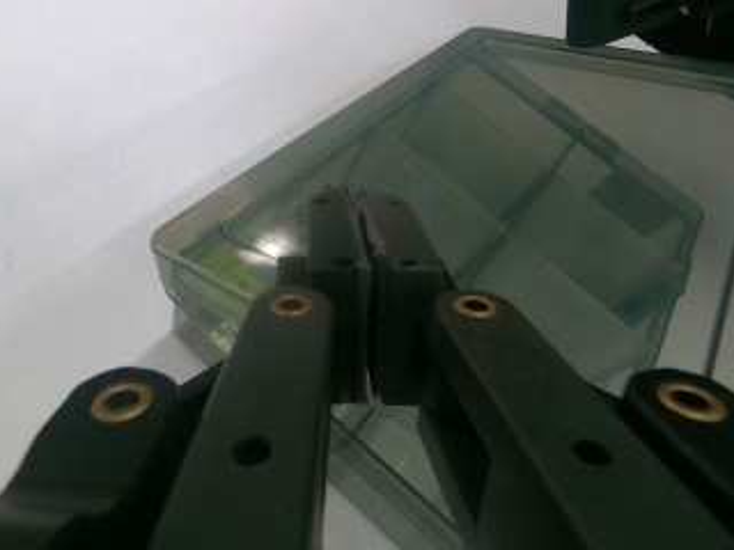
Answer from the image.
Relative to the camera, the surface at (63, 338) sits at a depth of 147 mm.
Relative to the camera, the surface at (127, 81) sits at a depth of 210 mm.
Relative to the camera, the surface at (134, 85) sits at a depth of 210 mm.
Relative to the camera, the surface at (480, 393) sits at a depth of 65 mm.
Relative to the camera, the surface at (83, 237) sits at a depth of 166 mm.
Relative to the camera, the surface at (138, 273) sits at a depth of 167 mm.
